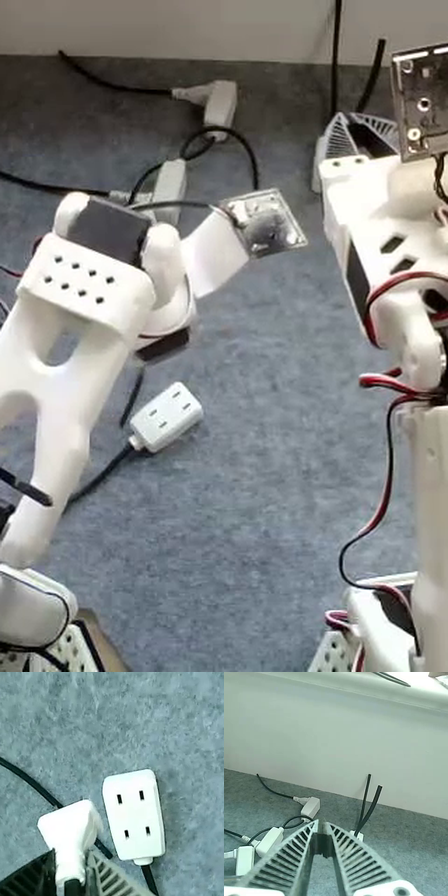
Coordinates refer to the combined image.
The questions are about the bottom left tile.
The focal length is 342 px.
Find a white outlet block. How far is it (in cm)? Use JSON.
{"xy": [133, 816], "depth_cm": 19.1}
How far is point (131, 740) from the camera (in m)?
0.195
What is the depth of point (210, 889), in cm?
21.9
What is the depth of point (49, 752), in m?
0.203
